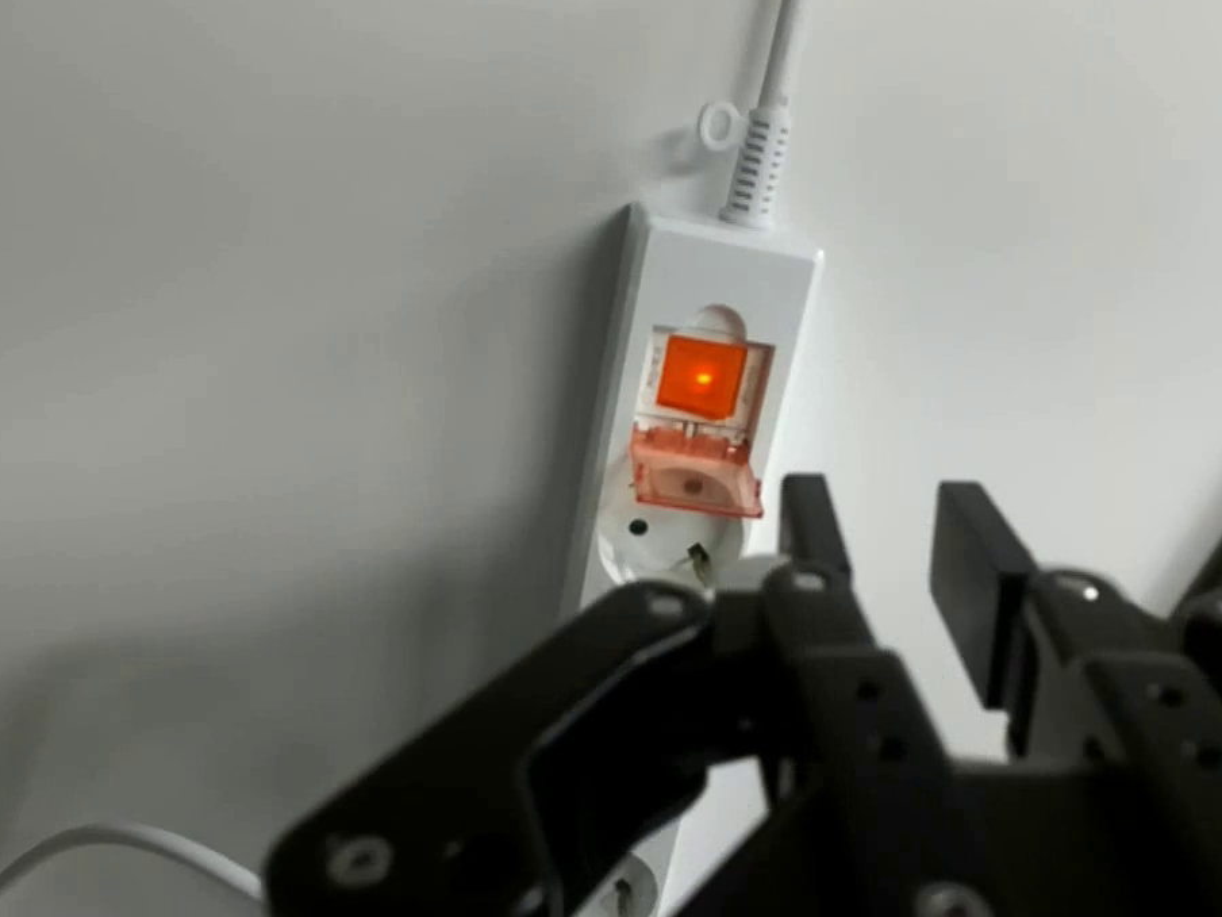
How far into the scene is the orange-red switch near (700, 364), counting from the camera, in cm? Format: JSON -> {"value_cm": 26.4}
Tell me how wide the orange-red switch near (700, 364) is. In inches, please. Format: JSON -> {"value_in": 0.8}
